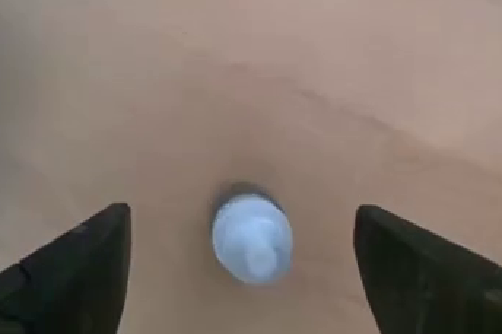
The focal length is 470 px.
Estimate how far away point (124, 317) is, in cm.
13.8
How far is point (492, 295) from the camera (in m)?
0.064
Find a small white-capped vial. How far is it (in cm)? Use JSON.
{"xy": [251, 238], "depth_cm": 10.9}
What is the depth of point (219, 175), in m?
0.135
